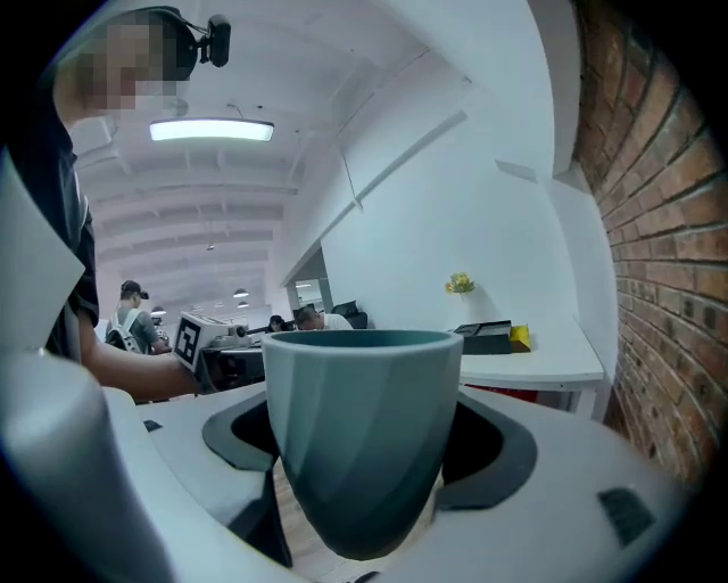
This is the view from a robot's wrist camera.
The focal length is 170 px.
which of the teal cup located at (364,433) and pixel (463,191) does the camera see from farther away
Pixel (463,191) is further.
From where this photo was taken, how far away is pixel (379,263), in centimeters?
The camera is 160.6 centimeters from pixel (379,263).
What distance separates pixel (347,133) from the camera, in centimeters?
Maybe 153.5 centimeters.
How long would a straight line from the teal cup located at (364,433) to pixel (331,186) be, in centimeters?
I'd say 234.7 centimeters.
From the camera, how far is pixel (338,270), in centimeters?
That's 217.1 centimeters.
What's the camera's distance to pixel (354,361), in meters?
It's about 0.051 meters away.
